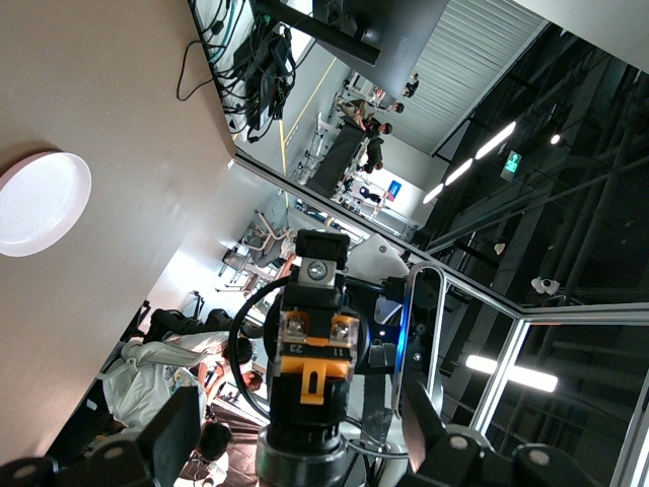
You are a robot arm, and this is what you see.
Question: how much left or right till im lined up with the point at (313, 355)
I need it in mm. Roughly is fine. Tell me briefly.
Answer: About 3 mm right.

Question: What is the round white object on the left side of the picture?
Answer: A white plate or shallow bowl

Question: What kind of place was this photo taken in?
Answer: It is a large indoor workspace or lab with people, tables and robotic equipment.

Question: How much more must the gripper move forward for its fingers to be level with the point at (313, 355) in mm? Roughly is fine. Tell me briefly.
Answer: About 32 mm, forward only.

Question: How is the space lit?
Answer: It is lit by bright white light fixtures on a dark ceiling.

